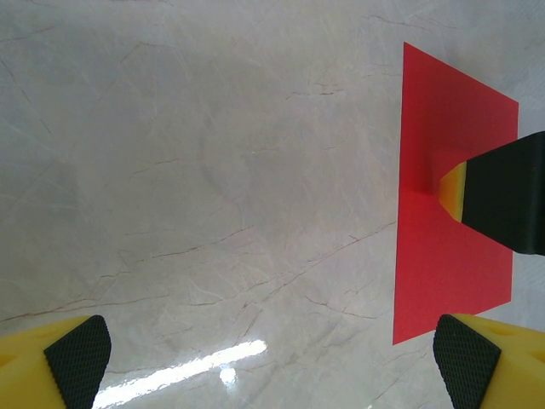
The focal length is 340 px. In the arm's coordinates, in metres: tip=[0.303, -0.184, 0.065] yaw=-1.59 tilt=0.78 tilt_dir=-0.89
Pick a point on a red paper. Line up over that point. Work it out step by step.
Red paper: at (451, 268)
Going straight down, the gripper lands at: (196, 297)
Error right in the image ≈ 0.202 m
Error up in the image ≈ -0.011 m, ignoring height (the point only appears above the landing spot because of the viewpoint)
Image right, in the arm's axes = (cos(yaw), sin(yaw)) = (cos(-1.59), sin(-1.59)) = (-0.019, -1.000)
Image up, in the arm's axes = (-sin(yaw), cos(yaw)) = (1.000, -0.019)
Move = error right × image right + error up × image up = 0.202 × (-0.019, -1.000) + (-0.011) × (1.000, -0.019) = (-0.015, -0.202) m
New position = tip + move = (0.303, -0.184) + (-0.015, -0.202) = (0.288, -0.386) m
Distance to move = √((-0.015)² + (-0.202)²) = 0.203 m
Lined up before the move (within 0.02 m)? 0.203 ≥ 0.02, so no
